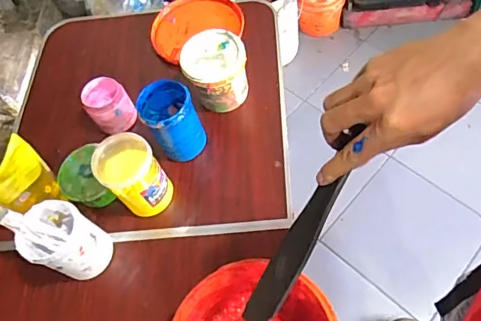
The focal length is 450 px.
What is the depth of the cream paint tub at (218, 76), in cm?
94.4
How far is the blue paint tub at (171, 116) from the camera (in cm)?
88.1
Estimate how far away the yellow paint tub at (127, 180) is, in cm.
82.8
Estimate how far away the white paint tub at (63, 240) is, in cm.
76.7
